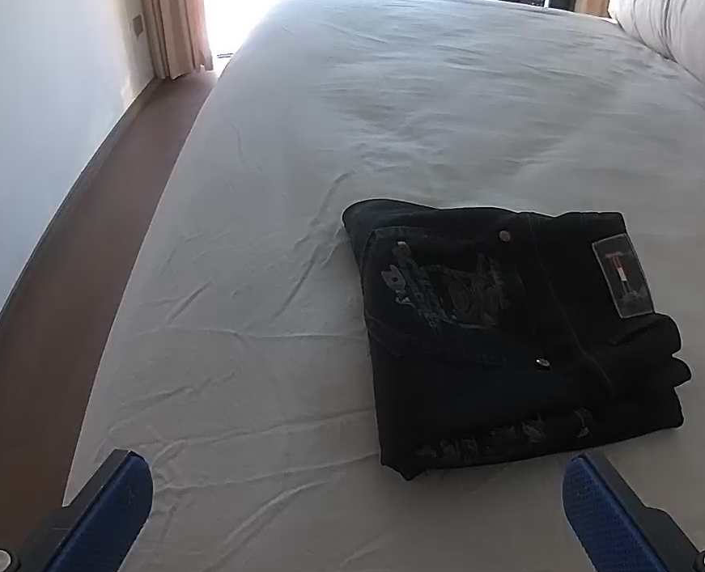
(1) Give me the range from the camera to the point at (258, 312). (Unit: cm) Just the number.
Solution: 38.0
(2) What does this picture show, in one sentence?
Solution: It shows dark folded jeans resting on a white bed, seen from between the fingers of a gripper.
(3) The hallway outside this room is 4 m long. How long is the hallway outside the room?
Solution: The hallway is 4 m long.
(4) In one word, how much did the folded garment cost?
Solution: Unknown
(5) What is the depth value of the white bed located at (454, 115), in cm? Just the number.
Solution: 63.7
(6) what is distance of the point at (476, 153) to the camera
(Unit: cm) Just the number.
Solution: 55.7
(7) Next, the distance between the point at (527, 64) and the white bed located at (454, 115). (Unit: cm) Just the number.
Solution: 34.7
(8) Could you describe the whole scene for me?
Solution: A folded pair of dark jeans lies on a bed covered with a wrinkled white sheet, and two blue gripper fingers reach in from the bottom corners. To the left there is a strip of brown floor beside a pale wall, with a beige curtain and bright light at the far end.
